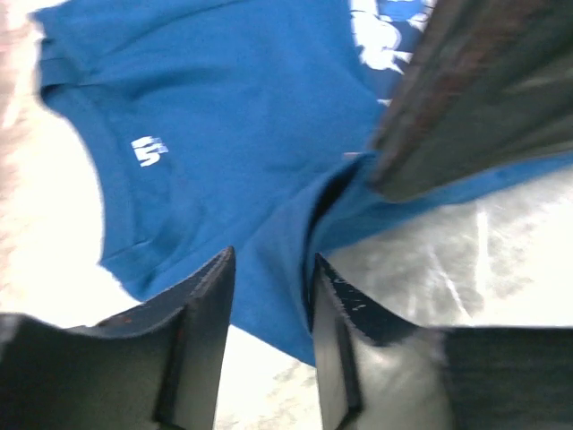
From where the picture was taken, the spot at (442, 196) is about twenty-five centimetres away.
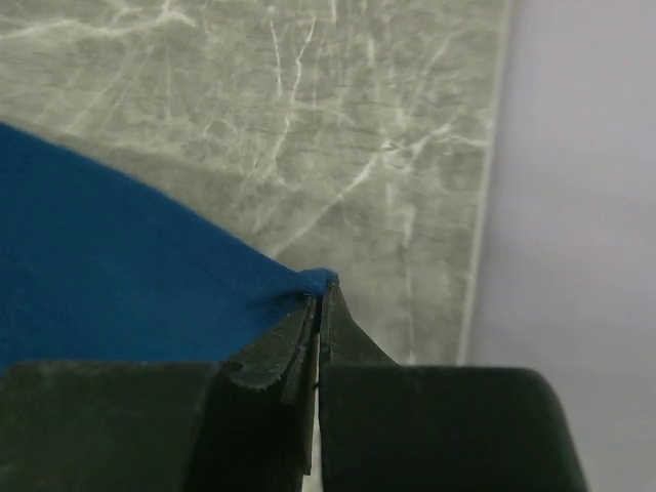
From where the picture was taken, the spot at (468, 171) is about thirty-two centimetres away.
